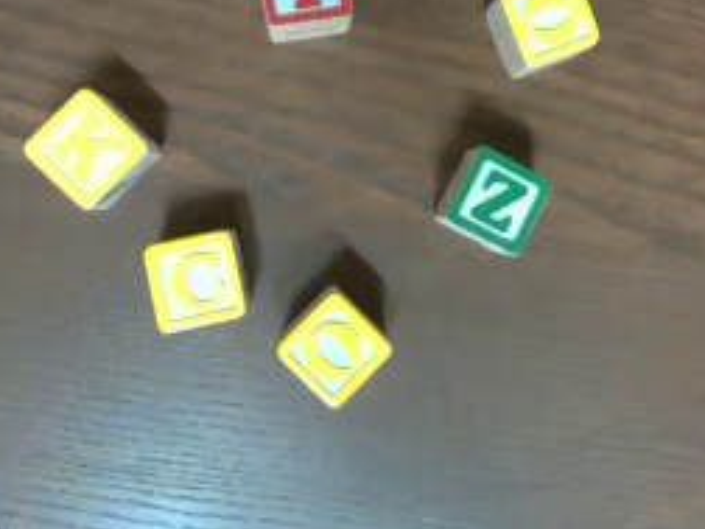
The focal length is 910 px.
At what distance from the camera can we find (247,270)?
34.6 cm

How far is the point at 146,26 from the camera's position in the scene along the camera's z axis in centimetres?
33.9

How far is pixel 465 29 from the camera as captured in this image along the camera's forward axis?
34.4cm

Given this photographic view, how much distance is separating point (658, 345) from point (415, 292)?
100 mm

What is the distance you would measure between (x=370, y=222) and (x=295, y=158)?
0.123 ft

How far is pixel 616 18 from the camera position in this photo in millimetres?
346

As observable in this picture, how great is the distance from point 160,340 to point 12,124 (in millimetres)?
95

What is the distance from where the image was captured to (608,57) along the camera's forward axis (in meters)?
0.347

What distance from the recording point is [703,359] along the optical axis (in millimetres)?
357

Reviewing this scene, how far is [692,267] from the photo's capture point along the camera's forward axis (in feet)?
1.162

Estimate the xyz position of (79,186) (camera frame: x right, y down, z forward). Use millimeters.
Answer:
(-90, -27, 311)

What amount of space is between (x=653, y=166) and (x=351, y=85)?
0.405 ft

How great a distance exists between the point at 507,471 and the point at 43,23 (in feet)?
0.795

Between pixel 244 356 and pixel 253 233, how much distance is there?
4.6 centimetres

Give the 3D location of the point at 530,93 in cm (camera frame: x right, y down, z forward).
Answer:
(7.0, -6.7, 34.7)

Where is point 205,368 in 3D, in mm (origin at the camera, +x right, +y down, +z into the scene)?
(-53, 38, 347)

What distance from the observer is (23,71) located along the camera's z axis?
33.8cm

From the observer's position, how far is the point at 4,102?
0.338 m
